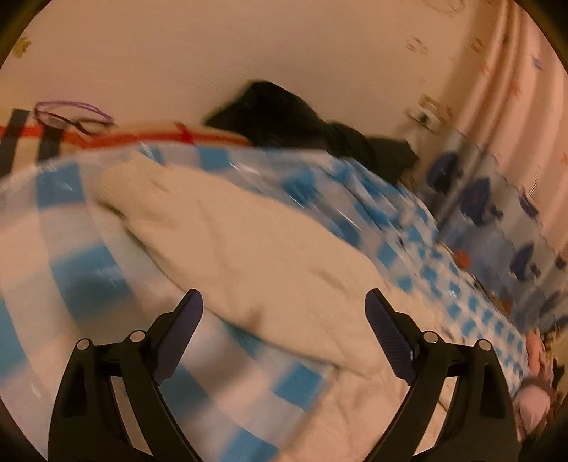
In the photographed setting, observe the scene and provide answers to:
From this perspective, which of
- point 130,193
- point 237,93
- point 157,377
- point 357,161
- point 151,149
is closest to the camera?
point 157,377

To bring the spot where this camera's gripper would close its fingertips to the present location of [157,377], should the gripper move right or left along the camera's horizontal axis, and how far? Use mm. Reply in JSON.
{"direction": "left", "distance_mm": 46}

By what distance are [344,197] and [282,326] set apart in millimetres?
264

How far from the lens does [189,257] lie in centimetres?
18.5

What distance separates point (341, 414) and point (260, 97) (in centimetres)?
49.4

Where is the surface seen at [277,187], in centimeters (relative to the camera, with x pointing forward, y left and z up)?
(33.8, 0.7, 7.0)

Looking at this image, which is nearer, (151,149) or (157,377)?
(157,377)

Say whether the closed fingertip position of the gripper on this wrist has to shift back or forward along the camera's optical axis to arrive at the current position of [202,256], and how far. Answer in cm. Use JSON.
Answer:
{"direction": "forward", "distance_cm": 6.6}

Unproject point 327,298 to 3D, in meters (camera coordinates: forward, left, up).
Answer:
(0.258, -0.056, -0.081)

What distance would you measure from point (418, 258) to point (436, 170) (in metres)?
0.470

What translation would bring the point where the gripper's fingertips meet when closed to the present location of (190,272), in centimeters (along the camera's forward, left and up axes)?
(4.8, 8.0, 0.0)

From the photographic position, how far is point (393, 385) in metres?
0.248

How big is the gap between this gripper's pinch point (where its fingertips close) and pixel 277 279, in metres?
0.101

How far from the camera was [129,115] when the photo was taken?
0.210 meters

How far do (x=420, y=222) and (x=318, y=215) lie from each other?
0.380 meters

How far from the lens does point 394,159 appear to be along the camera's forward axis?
0.434 metres

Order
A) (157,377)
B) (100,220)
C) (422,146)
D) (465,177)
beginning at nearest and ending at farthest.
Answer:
(157,377)
(100,220)
(465,177)
(422,146)

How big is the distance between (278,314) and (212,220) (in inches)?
4.62

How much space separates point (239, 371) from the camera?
17.6cm

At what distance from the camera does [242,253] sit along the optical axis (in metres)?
0.226

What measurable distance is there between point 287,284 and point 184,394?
0.154 meters

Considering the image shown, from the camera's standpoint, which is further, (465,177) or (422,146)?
(422,146)

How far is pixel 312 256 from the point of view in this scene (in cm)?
26.8

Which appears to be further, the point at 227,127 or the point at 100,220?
the point at 227,127

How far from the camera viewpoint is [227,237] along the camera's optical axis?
8.85 inches

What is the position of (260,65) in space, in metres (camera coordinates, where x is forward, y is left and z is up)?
(0.332, 0.042, 0.322)

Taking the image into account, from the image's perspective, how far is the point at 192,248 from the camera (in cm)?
19.2
